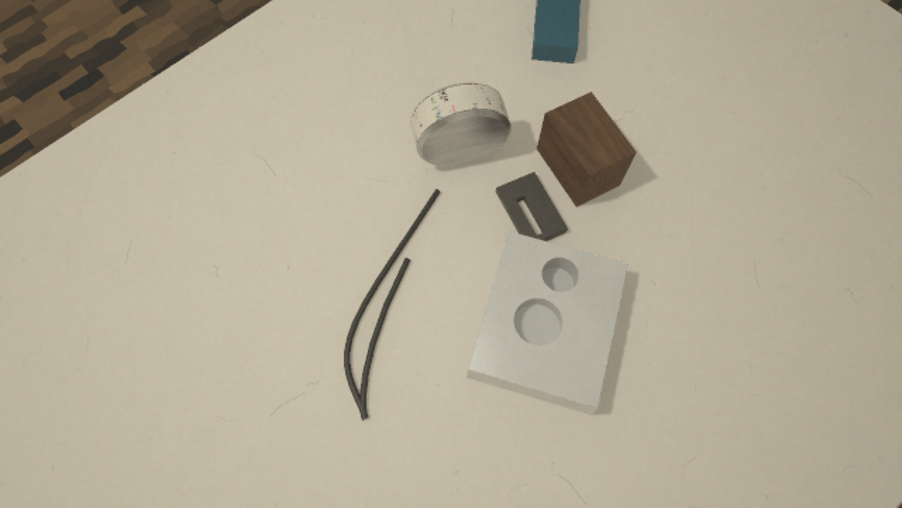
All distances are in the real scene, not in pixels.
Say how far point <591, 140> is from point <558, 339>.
0.17 m.

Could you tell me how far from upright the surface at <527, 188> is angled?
90 degrees.

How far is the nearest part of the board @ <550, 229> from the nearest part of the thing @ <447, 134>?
0.03 m.

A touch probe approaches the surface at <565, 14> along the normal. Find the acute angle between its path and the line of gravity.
0 degrees.

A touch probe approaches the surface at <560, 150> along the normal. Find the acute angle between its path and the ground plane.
1 degree.

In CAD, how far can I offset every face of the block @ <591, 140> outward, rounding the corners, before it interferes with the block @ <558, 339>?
0.05 m.

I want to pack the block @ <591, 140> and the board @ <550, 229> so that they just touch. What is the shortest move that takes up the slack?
0.02 m.

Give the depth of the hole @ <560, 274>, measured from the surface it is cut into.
0.02 m.

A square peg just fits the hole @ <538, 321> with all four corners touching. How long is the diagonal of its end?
0.04 m.

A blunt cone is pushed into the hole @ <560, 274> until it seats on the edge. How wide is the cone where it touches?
0.03 m.

